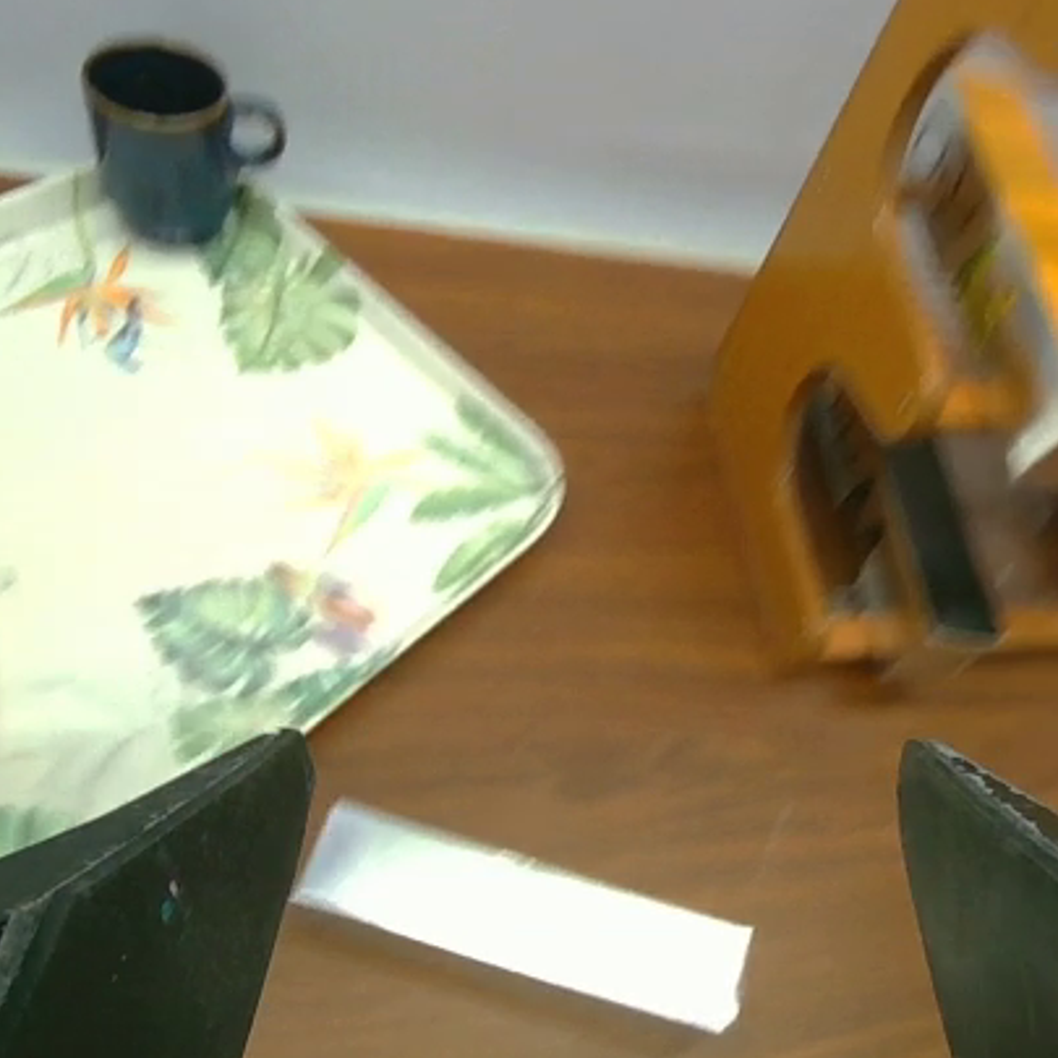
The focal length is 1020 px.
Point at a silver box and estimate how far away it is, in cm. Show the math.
Pixel: (523, 915)
Opposite edges: (509, 973), (542, 866)
Apparent size = sqrt((542 - 509)^2 + (973 - 866)^2) = 112 px
Physical size ≈ 4.0 cm
Depth = focal length * physical size / apparent size = 1020 * 4.0 / 112 = 36.4 cm
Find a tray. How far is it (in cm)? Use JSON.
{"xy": [549, 495], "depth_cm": 50.7}
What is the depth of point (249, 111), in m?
0.495
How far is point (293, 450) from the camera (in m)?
0.487
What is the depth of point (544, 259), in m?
0.605
